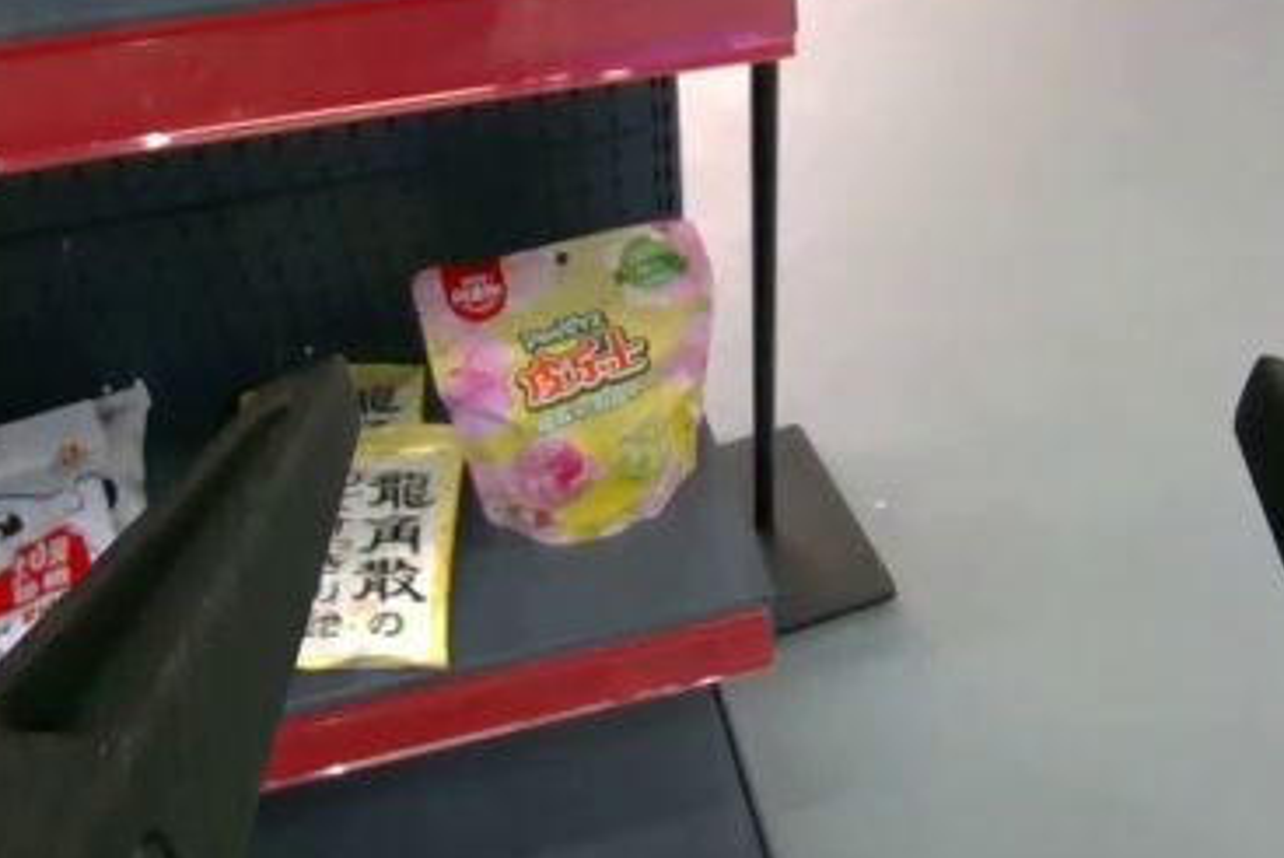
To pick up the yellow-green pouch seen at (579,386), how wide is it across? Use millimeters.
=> 161 millimeters.
